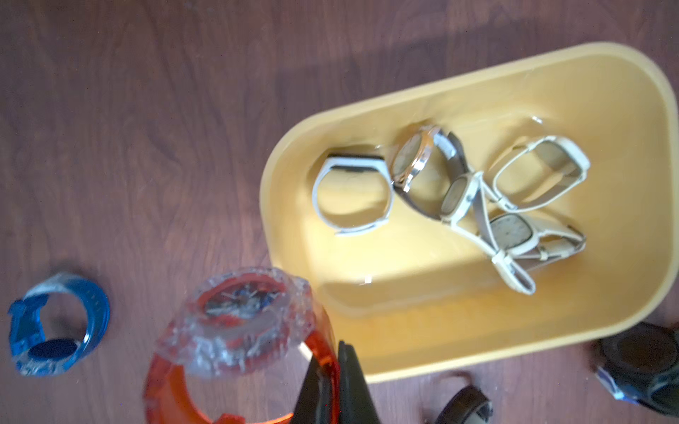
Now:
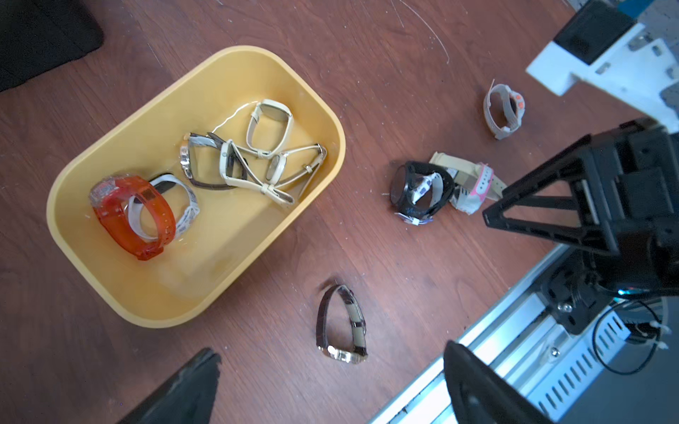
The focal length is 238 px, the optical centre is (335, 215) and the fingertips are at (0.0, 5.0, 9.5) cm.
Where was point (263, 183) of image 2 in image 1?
[499, 251]
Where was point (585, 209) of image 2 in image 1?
out of view
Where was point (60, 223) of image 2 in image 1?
[274, 174]
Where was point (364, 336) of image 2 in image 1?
out of view
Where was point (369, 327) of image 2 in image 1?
out of view
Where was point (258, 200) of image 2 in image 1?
[461, 247]
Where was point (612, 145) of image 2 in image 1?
out of view
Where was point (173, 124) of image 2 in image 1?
[437, 107]
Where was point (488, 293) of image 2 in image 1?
out of view
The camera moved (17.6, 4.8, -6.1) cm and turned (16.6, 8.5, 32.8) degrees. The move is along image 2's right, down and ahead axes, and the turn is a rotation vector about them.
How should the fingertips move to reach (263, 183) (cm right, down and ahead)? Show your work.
Same point in image 1: (499, 251)
Lens distortion: small
Without the rotation = (499, 251) rotated by (-16.6, -8.5, -32.8) degrees = (469, 233)
Disparity in x = 469 − 263 = 206 px
Pixels from centre = 469 − 335 = 134 px
Depth = (focal length × move right − pixels from centre × move ahead) ÷ disparity = (238 × 17.6 − 134 × (-6.1)) ÷ 206 = (4188.8 − (-817.4)) ÷ 206 = 5006.2 ÷ 206 = 24.3 cm
Right of the camera ≈ -7.3 cm
Down from the camera ≈ -3.0 cm
From the fingertips = (right, down, depth) − fingertips = (-7.3, -3.0, 24.3) − (0.0, 5.0, 9.5) = (-7.3, -8.0, 14.8) cm
If I closed now, would that point be between the fingertips? no
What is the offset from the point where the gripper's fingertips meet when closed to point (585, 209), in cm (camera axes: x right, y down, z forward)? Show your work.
Same point in image 1: out of view, so can't triangulate
Depth ≈ 16.5 cm
Right of the camera = (x − centre x) × depth ÷ focal length = (585 − 335) × 16.5 ÷ 238 = 17.3 cm
Down from the camera = (y − centre y) × depth ÷ focal length = (209 − 215) × 16.5 ÷ 238 = -0.4 cm
From the fingertips = (right, down, depth) − fingertips = (17.3, -0.4, 16.5) − (0.0, 5.0, 9.5) = (17.3, -5.4, 7.0) cm
If I closed now, would that point be between the fingertips? no
